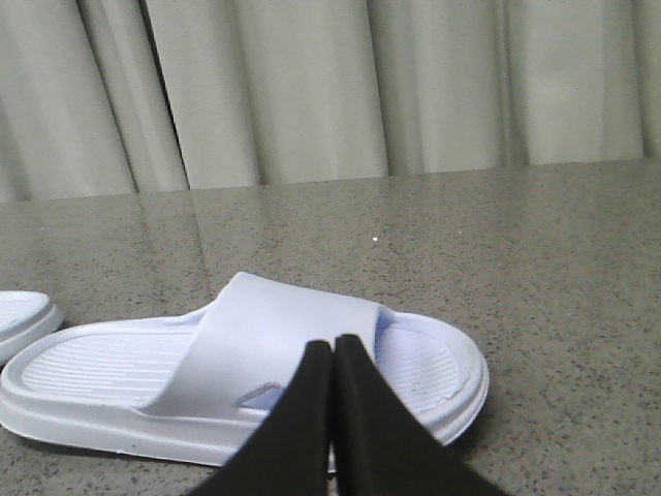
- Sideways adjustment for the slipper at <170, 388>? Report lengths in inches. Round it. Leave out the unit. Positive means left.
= +3
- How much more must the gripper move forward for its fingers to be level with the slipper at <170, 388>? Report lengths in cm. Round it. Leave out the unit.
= 8
